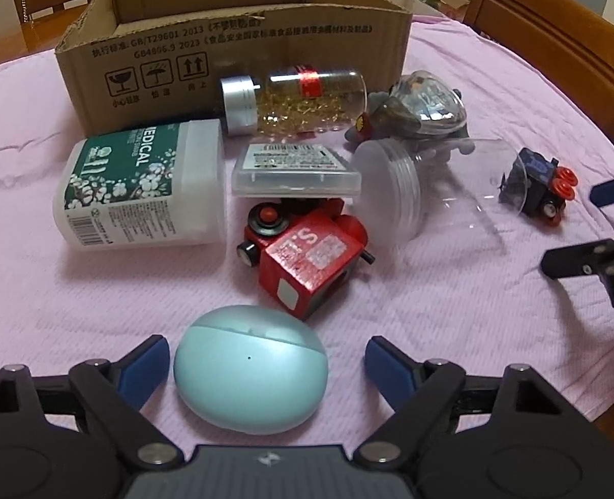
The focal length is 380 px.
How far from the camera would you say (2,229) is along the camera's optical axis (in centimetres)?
17.9

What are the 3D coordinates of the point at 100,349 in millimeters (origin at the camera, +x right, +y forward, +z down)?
(-91, 146, 45)

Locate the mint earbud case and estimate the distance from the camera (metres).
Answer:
(250,368), 0.130 metres

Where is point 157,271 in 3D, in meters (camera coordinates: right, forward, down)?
(-0.072, 0.174, 0.011)

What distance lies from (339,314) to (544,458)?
0.400 ft

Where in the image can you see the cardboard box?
[232,37]

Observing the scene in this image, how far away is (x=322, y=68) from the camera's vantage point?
0.821ft

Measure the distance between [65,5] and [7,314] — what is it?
88.3 cm

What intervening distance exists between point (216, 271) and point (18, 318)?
0.108m

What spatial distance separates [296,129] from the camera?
0.237 meters

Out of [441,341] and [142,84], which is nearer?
[441,341]

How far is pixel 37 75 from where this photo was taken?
0.303m

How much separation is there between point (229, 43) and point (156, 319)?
0.174 metres

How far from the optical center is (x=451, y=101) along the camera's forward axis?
0.192 metres

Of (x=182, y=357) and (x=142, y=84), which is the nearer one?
(x=182, y=357)

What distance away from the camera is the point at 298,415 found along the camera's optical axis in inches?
4.96

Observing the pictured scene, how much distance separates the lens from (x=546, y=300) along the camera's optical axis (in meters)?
0.184

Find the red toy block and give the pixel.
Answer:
[306, 259]

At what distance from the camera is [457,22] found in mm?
457

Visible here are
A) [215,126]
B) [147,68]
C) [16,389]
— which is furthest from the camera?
[147,68]
